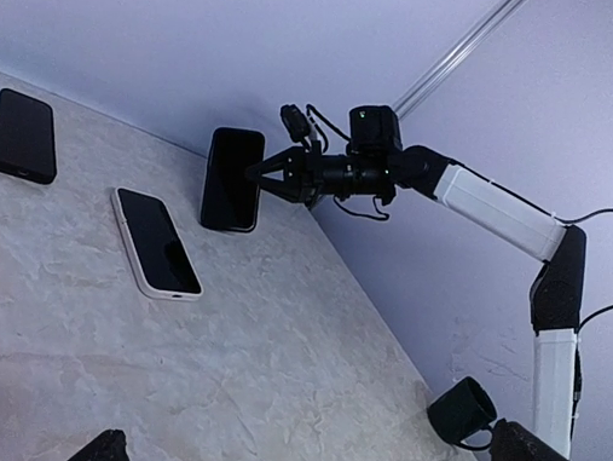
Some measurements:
I need the actual distance from point <357, 328> to point <457, 176>, not the on-screen one.
1) 50.3 centimetres
2) 30.4 centimetres
Answer:
2
As seen in the photo, which lies farther from the camera: point <515, 346> or point <140, 80>?
1) point <515, 346>
2) point <140, 80>
Answer:
1
which of point <357, 328> and point <474, 226> does the camera see from farther away
1) point <357, 328>
2) point <474, 226>
Answer:
2
